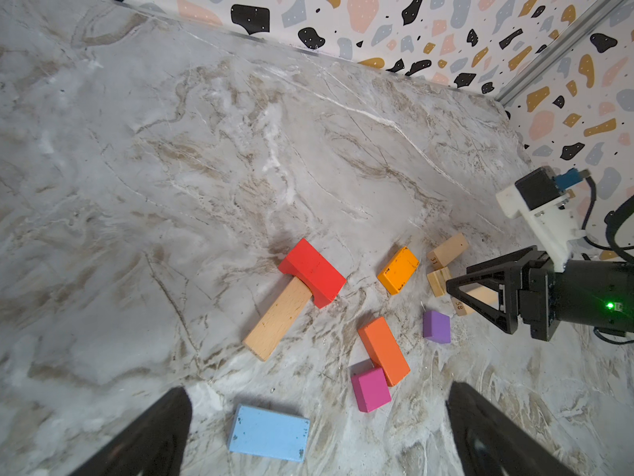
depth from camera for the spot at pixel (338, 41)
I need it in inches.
The depth is 18.8in.
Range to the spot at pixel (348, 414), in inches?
9.9in, roughly.
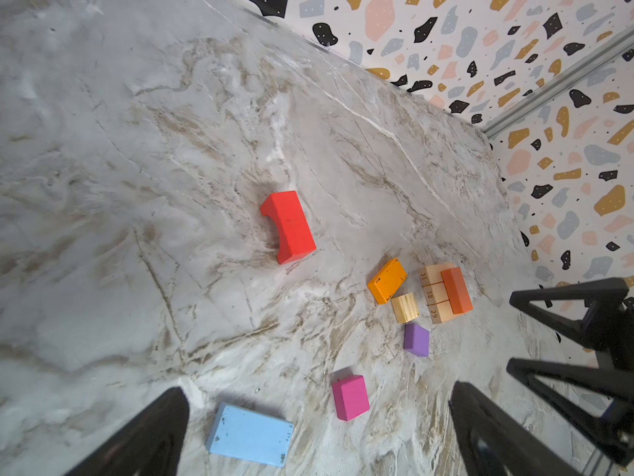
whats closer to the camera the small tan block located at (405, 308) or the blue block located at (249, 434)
The blue block, it seems.
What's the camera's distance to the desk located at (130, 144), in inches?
The desk located at (130, 144) sits about 9.3in away.
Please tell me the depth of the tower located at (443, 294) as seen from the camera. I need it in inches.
Roughly 15.0in.
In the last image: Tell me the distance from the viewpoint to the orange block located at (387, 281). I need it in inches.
Maybe 12.9in.
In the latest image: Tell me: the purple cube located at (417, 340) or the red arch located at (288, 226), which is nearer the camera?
It looks like the red arch is nearer.
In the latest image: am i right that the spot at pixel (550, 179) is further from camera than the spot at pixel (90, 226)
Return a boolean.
true
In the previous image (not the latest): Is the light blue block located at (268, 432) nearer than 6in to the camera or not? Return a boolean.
false
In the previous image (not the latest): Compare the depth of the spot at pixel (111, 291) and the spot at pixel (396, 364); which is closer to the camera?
That would be the spot at pixel (111, 291).
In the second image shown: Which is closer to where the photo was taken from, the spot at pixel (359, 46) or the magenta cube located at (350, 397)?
It looks like the magenta cube located at (350, 397) is nearer.
